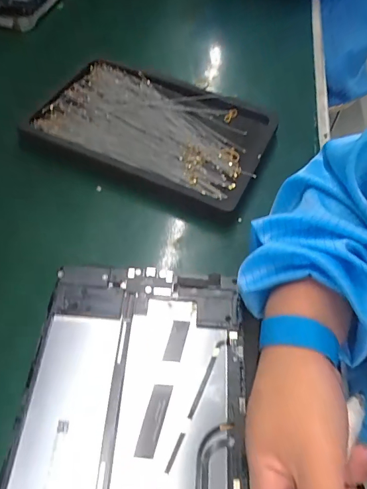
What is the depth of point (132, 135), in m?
0.391
